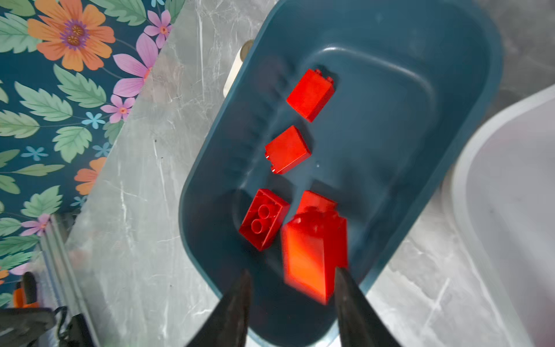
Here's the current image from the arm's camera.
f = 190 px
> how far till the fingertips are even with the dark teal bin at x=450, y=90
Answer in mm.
87
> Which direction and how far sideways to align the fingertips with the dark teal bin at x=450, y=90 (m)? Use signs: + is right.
0.113
